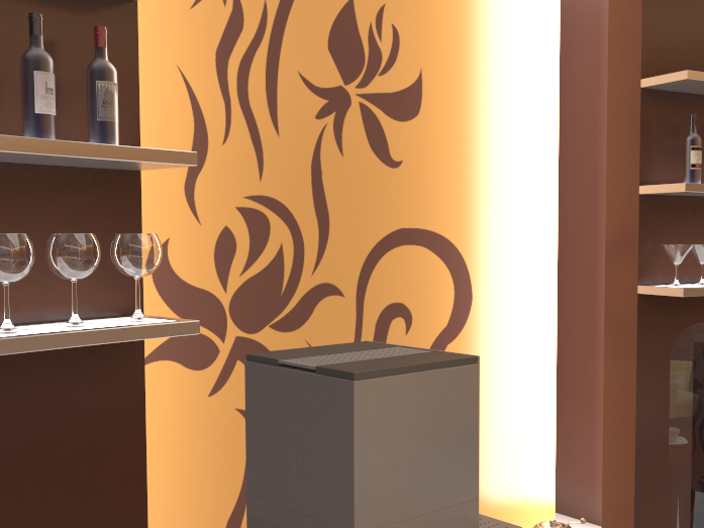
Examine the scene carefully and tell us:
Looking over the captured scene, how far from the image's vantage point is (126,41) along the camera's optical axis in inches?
94.9

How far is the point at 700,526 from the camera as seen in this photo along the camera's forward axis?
1098 mm

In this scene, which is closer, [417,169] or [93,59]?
[93,59]

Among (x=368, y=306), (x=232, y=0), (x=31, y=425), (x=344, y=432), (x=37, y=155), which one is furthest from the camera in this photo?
(x=368, y=306)

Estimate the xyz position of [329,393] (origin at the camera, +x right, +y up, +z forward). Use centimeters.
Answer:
(-3, -18, 124)

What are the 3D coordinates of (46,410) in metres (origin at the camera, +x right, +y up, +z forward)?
(-0.75, -0.36, 2.26)

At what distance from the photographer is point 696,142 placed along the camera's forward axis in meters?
3.64

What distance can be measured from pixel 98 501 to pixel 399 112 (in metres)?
2.21

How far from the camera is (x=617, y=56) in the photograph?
383cm

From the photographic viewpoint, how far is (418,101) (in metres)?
4.00

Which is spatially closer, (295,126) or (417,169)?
(295,126)

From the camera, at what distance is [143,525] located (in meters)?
2.47

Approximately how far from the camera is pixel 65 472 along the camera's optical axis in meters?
2.30

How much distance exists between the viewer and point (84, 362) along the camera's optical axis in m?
2.34

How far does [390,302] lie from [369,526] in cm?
272

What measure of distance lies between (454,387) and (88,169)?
4.51 feet

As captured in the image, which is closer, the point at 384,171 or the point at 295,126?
the point at 295,126

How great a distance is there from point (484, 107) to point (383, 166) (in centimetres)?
67

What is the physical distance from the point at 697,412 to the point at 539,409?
3502mm

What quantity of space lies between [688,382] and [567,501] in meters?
4.23

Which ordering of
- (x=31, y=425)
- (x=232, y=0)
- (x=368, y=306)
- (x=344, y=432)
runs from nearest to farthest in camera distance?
(x=344, y=432), (x=31, y=425), (x=232, y=0), (x=368, y=306)

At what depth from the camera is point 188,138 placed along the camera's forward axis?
337cm

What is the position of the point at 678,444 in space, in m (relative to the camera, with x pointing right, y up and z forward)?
(0.41, -0.23, 1.10)
